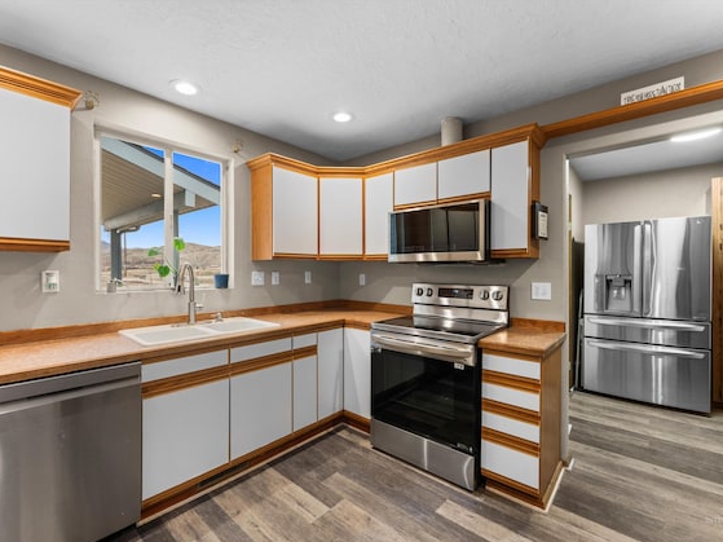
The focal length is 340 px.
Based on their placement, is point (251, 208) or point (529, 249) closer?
point (529, 249)

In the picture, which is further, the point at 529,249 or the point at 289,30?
the point at 529,249

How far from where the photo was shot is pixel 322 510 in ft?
6.19

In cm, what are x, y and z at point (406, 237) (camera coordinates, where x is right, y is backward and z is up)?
(36, -276, 27)

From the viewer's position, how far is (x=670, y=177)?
13.1 ft

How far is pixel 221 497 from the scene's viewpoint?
1982mm

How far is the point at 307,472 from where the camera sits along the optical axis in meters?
2.23

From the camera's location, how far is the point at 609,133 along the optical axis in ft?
7.37

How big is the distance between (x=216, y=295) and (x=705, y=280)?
4.37 metres

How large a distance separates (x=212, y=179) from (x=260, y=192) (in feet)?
1.33

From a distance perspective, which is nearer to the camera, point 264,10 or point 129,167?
point 264,10

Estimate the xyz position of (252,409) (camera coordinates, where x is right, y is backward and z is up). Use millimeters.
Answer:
(-715, -2229, -908)

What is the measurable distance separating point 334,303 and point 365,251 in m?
0.84

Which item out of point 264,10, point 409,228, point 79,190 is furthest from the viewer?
point 409,228

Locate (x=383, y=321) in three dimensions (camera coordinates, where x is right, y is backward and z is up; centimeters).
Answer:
(17, -266, -39)

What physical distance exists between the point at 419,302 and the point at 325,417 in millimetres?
1257

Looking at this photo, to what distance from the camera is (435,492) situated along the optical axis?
207cm

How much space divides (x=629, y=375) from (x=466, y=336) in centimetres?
261

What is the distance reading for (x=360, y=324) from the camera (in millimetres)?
2764

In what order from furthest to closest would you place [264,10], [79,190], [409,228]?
[409,228] > [79,190] > [264,10]

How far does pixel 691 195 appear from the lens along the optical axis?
3.89 metres

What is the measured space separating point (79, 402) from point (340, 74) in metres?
2.24

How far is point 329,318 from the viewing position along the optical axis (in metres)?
2.83
